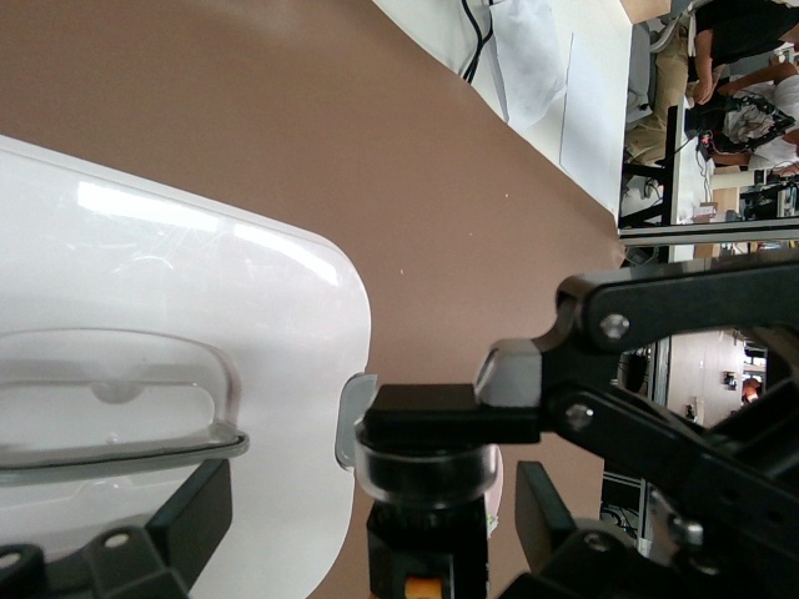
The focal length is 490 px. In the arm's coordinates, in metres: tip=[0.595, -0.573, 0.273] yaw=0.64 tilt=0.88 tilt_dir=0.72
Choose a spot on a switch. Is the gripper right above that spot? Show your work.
Switch: at (423, 549)
Going straight down, the gripper lands at: (373, 487)
Offset right in the picture ≈ -0.001 m
Offset up in the picture ≈ -0.013 m
Picture right, in the arm's axes = (cos(yaw), sin(yaw)) = (cos(0.64), sin(0.64)) = (0.802, 0.597)
Picture up, in the arm's axes = (-sin(yaw), cos(yaw)) = (-0.597, 0.802)
Move = offset right * picture right + offset up * picture up = -0.001 * (0.802, 0.597) + (-0.013) * (-0.597, 0.802) = (0.007, -0.011) m
Target = tip + move = (0.595, -0.573) + (0.007, -0.011) = (0.602, -0.584) m
Distance to move = sqrt(0.007^2 + (-0.011)^2) = 0.013 m
Lined up (within 0.02 m)? 0.013 < 0.02, so yes
